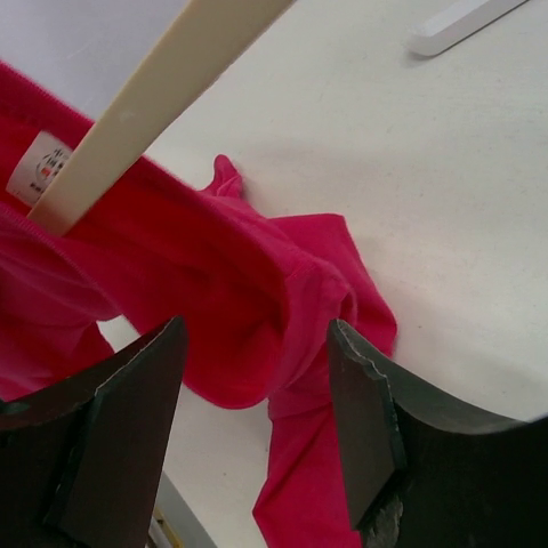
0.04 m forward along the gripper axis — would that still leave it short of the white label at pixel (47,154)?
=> Yes
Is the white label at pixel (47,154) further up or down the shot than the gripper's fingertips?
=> Up
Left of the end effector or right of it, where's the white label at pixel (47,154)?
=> Left
